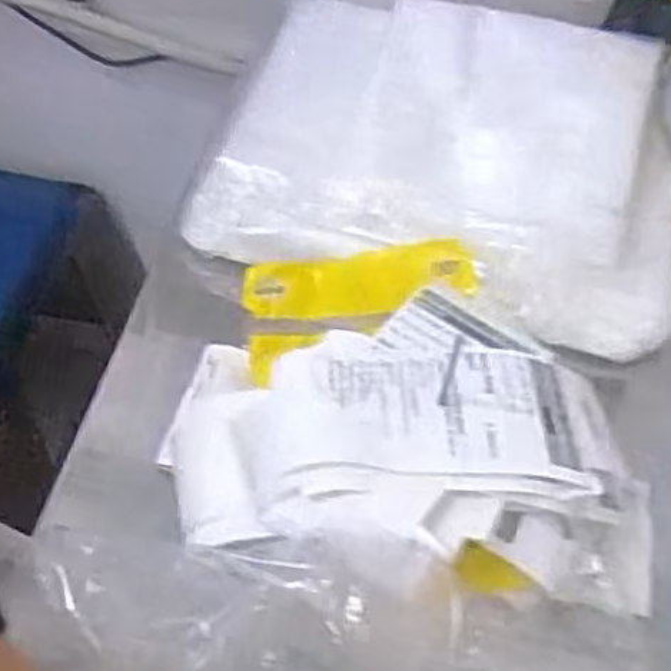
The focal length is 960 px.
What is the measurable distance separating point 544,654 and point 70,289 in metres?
0.94

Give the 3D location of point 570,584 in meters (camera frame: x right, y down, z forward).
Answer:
(0.113, 0.120, 0.475)

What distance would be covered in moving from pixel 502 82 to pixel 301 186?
0.20 m

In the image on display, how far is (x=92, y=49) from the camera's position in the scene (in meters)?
1.11

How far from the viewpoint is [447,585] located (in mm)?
425

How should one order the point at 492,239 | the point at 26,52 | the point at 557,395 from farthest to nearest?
the point at 26,52, the point at 492,239, the point at 557,395

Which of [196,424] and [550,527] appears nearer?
[550,527]

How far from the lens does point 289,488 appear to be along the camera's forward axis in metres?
0.44

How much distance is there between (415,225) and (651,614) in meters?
0.27

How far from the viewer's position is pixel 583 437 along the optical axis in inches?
19.14

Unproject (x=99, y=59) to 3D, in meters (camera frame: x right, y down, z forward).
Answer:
(-0.280, -0.328, 1.124)

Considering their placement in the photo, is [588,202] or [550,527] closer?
[550,527]

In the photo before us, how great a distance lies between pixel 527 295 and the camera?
1.920ft

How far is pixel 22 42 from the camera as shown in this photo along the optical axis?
111.6cm

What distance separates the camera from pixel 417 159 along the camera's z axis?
2.208ft

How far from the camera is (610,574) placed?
0.48m

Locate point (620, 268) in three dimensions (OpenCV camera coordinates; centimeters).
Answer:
(17.8, -4.2, 60.7)

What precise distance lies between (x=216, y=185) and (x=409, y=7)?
0.26 m

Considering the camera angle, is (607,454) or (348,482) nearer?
(348,482)

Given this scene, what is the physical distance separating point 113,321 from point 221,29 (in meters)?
0.40

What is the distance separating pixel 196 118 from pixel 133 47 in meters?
0.12

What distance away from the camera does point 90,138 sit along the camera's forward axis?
48.32 inches

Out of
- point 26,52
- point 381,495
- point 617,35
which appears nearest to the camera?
point 381,495
